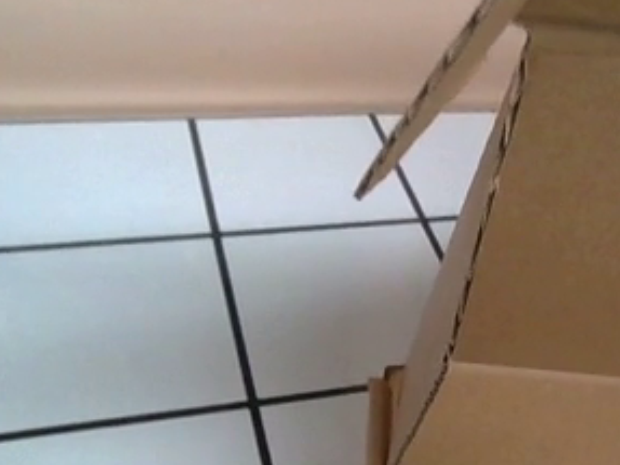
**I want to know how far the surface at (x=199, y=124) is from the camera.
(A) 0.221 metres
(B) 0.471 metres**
(B)

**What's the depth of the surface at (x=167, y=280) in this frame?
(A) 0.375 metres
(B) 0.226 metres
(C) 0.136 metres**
(A)

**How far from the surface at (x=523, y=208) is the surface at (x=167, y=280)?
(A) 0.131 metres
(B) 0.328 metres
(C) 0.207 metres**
(C)

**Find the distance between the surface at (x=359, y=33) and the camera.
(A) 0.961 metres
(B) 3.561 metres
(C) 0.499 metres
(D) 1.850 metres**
(C)

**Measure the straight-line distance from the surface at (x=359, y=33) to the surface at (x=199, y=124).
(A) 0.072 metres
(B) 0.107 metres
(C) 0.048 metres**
(B)

